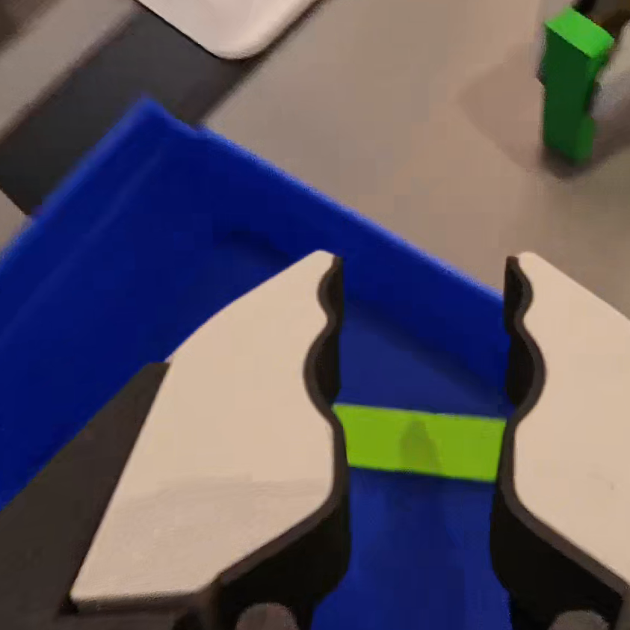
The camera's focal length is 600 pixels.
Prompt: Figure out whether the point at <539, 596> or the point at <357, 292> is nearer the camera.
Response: The point at <539, 596>.

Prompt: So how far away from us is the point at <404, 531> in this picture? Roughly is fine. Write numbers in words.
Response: Thirty centimetres.

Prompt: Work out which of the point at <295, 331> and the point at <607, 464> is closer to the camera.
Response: The point at <607, 464>.

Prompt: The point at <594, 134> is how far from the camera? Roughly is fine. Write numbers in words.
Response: Thirty-three centimetres.

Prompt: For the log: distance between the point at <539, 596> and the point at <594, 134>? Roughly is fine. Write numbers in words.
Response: Thirty-three centimetres.

